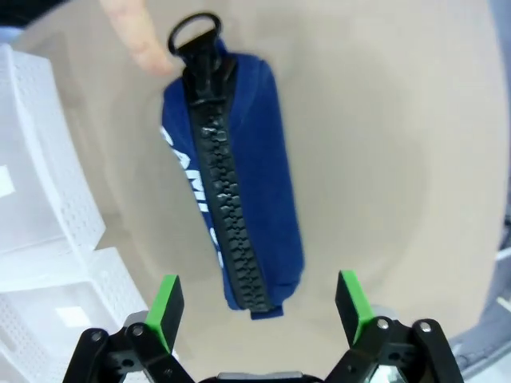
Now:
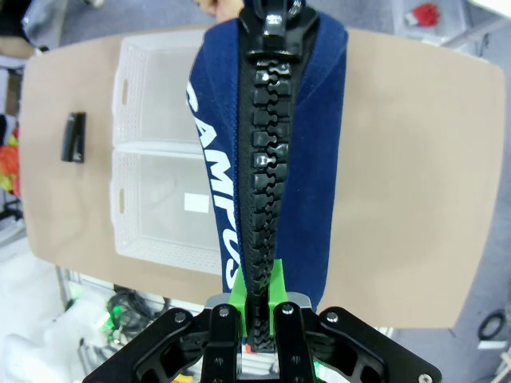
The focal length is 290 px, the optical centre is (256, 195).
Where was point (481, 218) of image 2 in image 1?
[495, 191]
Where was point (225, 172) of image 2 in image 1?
moved
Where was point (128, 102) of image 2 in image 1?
out of view
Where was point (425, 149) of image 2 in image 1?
[383, 121]
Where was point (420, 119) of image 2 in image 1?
[355, 68]
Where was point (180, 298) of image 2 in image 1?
out of view
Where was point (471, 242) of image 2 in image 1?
[485, 229]
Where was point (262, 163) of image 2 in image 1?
moved
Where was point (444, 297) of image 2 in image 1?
[458, 305]
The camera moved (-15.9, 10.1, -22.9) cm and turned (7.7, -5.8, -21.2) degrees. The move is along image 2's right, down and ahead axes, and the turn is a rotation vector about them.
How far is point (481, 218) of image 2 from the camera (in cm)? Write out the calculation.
Same point in image 1: (495, 191)
Lens distortion: too large to triangulate
Depth by eye: about 47.4 cm
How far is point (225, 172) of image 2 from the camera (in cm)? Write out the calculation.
Same point in image 1: it moved, so can't triangulate
Depth by eye: about 12.3 cm
